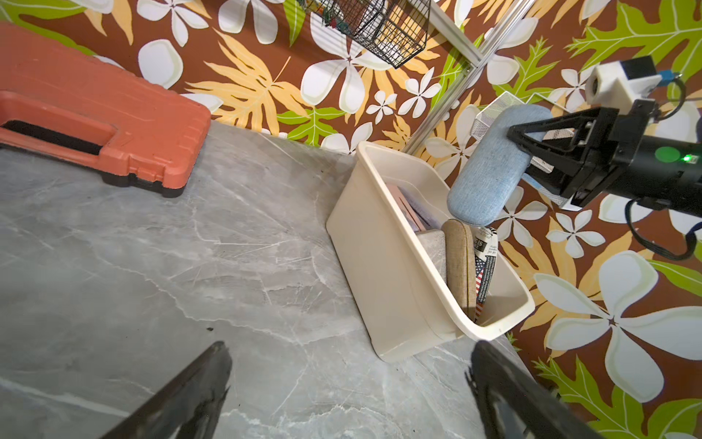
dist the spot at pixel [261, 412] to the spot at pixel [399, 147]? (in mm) They're about 814 mm apart.
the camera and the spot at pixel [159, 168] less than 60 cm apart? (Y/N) Y
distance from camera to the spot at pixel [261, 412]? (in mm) Around 266 mm.
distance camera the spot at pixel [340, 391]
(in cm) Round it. It's about 32 cm away.
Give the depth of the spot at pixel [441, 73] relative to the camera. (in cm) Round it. The spot at pixel [441, 73] sits about 73 cm away.
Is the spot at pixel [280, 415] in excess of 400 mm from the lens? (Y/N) N
